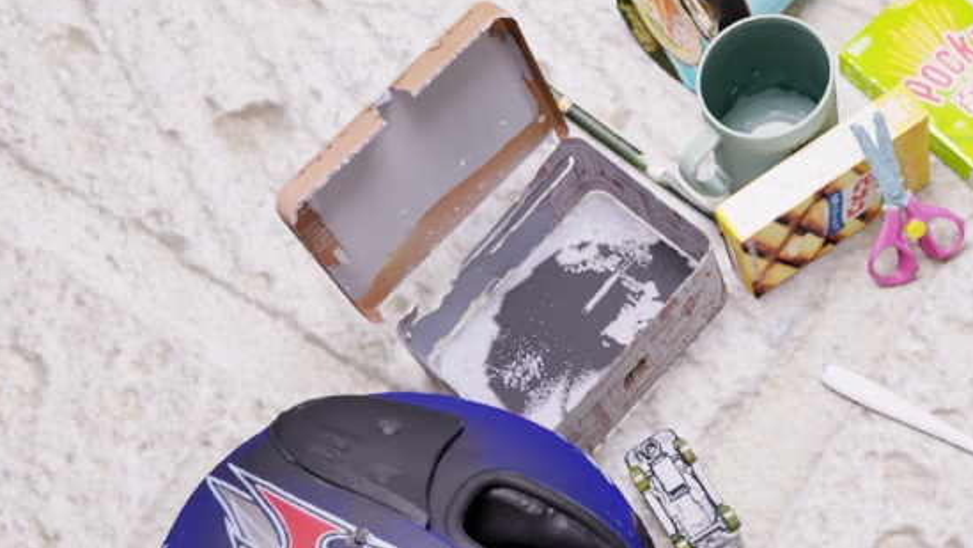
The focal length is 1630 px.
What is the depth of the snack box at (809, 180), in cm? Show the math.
Edges: (728, 253), (928, 118)
Physical size across the line of sight ≈ 14.9 cm
Size in pixels = √((928 − 728)² + (253 − 118)²) = 241 px
Depth = focal length × physical size ÷ size in pixels = 1630 × 14.9 ÷ 241 = 100.8 cm
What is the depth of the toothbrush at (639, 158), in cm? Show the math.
Edges: (554, 99), (714, 214)
Physical size across the line of sight ≈ 13.0 cm
Size in pixels = √((714 − 554)² + (214 − 99)²) = 197 px
Depth = focal length × physical size ÷ size in pixels = 1630 × 13.0 ÷ 197 = 107.6 cm
